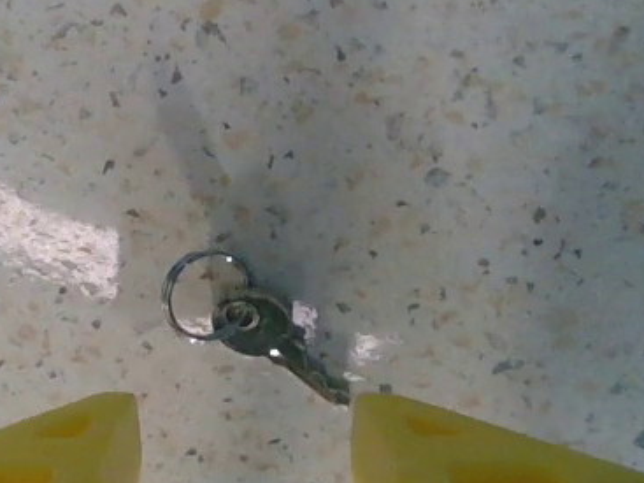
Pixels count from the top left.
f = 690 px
The key at <267, 327> — how far ahead of the fingertips along the approach axis, in m?
0.025 m
How far do I need to slide sideways to line up with the key at <267, 327>, in m?
right by 0.004 m
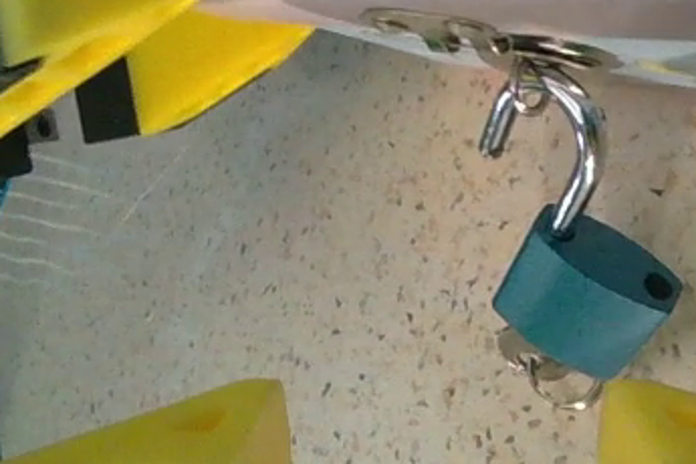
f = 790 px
The padlock at <584, 295> — how far ahead of the fingertips along the approach axis, in m?
0.026 m
How far do I need to slide sideways to line up with the key at <547, 378>, in m?
right by 0.020 m
